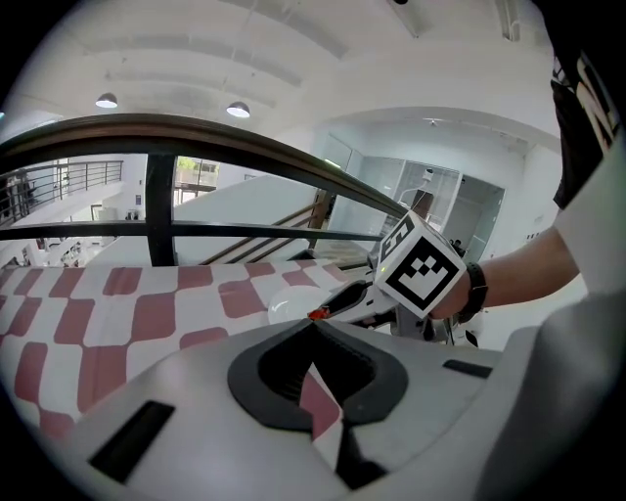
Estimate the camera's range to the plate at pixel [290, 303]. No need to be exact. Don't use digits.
two hundred thirty-seven millimetres
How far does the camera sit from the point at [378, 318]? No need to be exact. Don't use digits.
one hundred forty-nine millimetres
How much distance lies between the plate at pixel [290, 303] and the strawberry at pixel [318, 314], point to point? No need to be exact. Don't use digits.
sixty-two millimetres
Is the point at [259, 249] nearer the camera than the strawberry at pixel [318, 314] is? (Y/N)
N
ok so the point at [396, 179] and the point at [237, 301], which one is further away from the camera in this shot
the point at [396, 179]
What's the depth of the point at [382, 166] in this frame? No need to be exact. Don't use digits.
three thousand three hundred three millimetres
